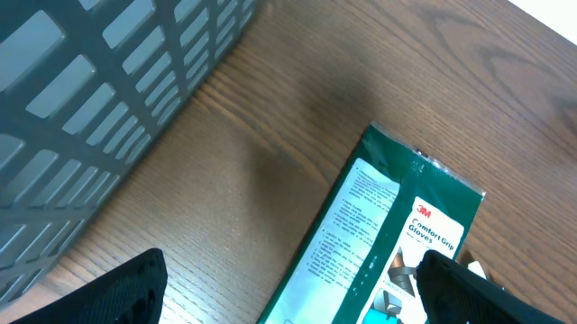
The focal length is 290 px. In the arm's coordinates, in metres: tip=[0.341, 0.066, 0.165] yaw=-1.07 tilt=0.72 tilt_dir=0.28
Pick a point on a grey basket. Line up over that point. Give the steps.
Grey basket: pixel (106, 59)
Where the gripper would land: (251, 247)
Offset right in the image ≈ -0.071 m
Offset up in the image ≈ 0.078 m
Image right, in the arm's axes = (cos(yaw), sin(yaw)) = (cos(-1.07), sin(-1.07)) = (0.480, -0.877)
Image up, in the arm's axes = (-sin(yaw), cos(yaw)) = (0.877, 0.480)
Move = offset right · image right + offset up · image up = -0.071 · (0.480, -0.877) + 0.078 · (0.877, 0.480) = (0.034, 0.100) m
Goal = tip + move = (0.341, 0.066) + (0.034, 0.100) = (0.375, 0.166) m
Length of the move = √(0.034² + 0.100²) = 0.106 m
Lined up already (within 0.02 m)? 0.106 ≥ 0.02, so no
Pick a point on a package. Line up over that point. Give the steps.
Package: pixel (399, 207)
Where the gripper would land: (251, 247)
Offset right in the image ≈ 0.139 m
Offset up in the image ≈ 0.038 m
Image right, in the arm's axes = (cos(yaw), sin(yaw)) = (cos(-1.07), sin(-1.07)) = (0.480, -0.877)
Image up, in the arm's axes = (-sin(yaw), cos(yaw)) = (0.877, 0.480)
Move = offset right · image right + offset up · image up = 0.139 · (0.480, -0.877) + 0.038 · (0.877, 0.480) = (0.100, -0.104) m
Goal = tip + move = (0.341, 0.066) + (0.100, -0.104) = (0.441, -0.038) m
Length of the move = √(0.100² + (-0.104)²) = 0.144 m
Lined up already (within 0.02 m)? 0.144 ≥ 0.02, so no
